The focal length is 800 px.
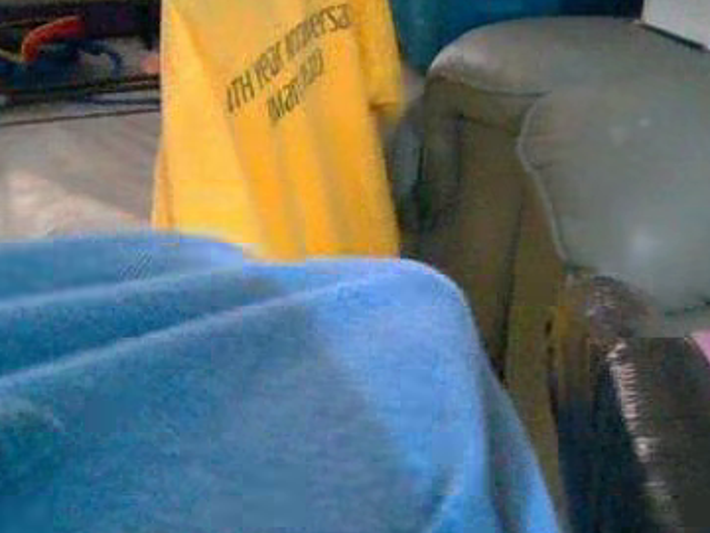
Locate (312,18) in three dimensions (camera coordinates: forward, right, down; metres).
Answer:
(0.735, -0.038, -0.225)

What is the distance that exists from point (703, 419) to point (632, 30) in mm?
870

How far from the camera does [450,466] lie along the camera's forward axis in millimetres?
79

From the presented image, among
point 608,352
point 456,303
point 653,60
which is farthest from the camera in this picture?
point 653,60

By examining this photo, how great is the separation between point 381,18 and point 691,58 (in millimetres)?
324

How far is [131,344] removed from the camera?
0.087 meters

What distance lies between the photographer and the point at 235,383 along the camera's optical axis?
0.282 ft

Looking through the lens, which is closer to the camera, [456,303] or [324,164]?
[456,303]

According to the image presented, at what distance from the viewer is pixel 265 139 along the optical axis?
2.231 feet

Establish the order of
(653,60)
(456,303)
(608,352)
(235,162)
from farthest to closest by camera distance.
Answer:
(653,60)
(235,162)
(456,303)
(608,352)

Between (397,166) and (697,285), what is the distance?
1.439 ft

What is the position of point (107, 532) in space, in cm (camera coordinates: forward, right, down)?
(7.2, -2.1, 2.3)

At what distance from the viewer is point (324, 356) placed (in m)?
0.092

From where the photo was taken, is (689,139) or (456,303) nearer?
(456,303)

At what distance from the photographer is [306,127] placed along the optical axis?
74.4 centimetres

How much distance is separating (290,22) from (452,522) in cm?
67.9

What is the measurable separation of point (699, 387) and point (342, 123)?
0.749 metres

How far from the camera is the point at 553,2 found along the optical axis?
3.018ft

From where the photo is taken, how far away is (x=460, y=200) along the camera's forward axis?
2.996 ft

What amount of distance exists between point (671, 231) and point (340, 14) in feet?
1.227

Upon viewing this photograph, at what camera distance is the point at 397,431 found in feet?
0.269

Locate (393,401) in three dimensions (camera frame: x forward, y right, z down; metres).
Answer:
(0.086, 0.004, 0.015)

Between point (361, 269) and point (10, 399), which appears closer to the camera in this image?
point (10, 399)
